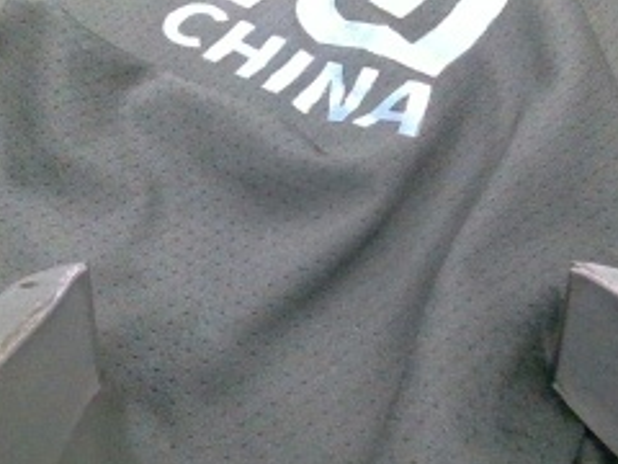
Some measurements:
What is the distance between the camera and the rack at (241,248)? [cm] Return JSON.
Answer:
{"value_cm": null}
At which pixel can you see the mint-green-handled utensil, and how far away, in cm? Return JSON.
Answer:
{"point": null, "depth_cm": null}
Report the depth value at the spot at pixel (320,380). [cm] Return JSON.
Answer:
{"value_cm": 11.3}
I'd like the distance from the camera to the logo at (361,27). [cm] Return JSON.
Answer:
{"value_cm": 18.8}
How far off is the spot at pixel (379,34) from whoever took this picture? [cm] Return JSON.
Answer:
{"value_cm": 18.6}
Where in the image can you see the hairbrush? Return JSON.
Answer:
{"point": null}
